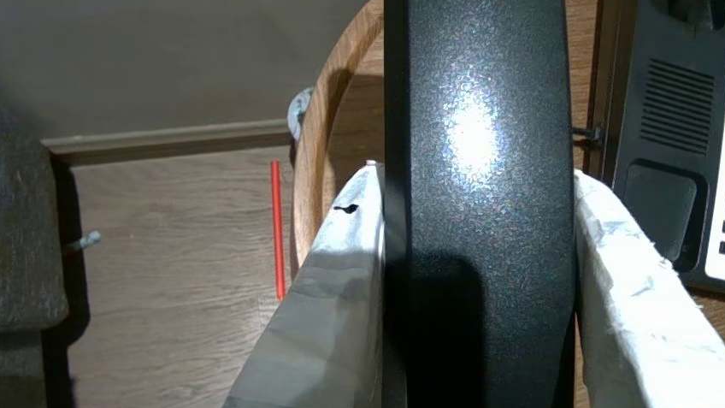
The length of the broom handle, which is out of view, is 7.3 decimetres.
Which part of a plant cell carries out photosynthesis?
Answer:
The chloroplast carries out photosynthesis.
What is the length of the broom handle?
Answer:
The broom handle is 7.3 decimetres long.
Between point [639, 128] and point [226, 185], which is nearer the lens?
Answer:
Point [639, 128].
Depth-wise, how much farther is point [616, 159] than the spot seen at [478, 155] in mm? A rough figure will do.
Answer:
199 millimeters.
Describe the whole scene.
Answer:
A dark, speckled object with a bright glare on it fills the middle of the view, between two pale, wrapped-looking gripper fingers. Behind it is a curved wooden rim, with a dark vented device at the right. On the left, a thin red item lies on a wood-look floor near a grey wall.
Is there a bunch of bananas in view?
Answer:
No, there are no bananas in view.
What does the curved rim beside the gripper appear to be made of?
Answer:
The curved rim appears to be made of wood.
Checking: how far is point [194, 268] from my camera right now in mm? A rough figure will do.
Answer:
865 millimeters.
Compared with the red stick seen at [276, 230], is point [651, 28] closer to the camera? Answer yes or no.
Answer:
Yes.
